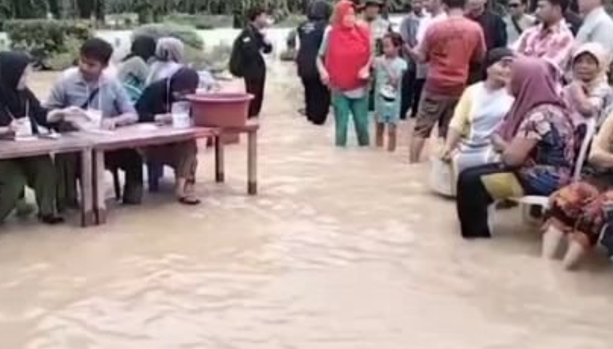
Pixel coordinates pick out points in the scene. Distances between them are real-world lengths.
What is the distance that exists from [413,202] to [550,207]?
1412 millimetres

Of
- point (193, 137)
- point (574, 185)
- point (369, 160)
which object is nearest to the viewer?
point (574, 185)

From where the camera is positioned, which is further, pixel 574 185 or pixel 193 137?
pixel 193 137

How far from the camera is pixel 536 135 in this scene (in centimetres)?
512

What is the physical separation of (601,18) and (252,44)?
12.7 feet

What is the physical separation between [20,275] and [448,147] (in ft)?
9.79

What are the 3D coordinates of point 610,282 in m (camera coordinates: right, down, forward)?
(1.46, 0.52, 4.66)

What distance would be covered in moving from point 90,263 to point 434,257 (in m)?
1.81

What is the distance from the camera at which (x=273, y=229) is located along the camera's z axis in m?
5.58

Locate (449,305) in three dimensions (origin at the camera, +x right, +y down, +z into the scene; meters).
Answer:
(0.64, 0.59, 4.29)

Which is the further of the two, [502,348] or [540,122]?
[540,122]

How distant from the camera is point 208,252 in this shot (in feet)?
16.6

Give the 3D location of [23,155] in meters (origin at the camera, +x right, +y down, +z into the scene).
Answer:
(-1.57, -0.10, 5.18)

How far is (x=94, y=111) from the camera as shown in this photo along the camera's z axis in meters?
5.93

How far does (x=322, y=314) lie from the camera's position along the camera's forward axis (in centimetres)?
412

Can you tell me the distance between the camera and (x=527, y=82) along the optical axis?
5.16 metres

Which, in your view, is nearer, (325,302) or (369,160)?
(325,302)

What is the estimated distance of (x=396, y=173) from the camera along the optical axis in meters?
7.27

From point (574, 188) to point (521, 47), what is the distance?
6.83 feet

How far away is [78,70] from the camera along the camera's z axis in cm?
597

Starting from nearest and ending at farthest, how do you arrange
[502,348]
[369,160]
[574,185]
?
1. [502,348]
2. [574,185]
3. [369,160]

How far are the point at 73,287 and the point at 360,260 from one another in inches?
59.0

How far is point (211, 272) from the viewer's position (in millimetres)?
4710
